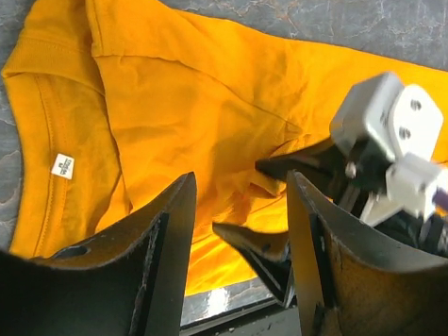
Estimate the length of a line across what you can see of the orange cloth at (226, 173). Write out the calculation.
Real span ~ 23.6 cm
Endpoints: (193, 293), (266, 35)
Span in the image = sqrt((266 - 193)**2 + (293 - 35)**2) = 268 px
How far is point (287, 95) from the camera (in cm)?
34.5
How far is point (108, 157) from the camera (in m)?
0.265
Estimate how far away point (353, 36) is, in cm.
40.7
